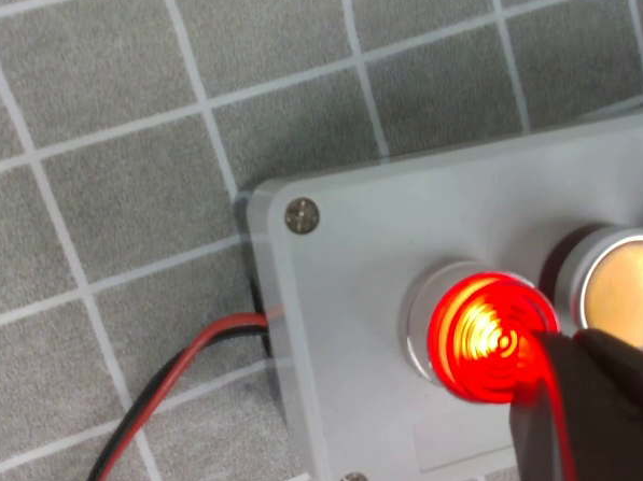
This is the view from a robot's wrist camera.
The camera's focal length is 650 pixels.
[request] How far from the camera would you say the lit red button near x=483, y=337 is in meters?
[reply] 0.119m
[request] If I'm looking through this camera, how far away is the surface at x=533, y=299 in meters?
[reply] 0.120m
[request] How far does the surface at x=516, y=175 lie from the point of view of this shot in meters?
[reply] 0.133m
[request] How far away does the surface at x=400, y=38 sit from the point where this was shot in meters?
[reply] 0.196m
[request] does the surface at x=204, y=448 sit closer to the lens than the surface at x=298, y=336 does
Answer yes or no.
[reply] No
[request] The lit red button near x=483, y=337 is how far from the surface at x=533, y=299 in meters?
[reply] 0.011m
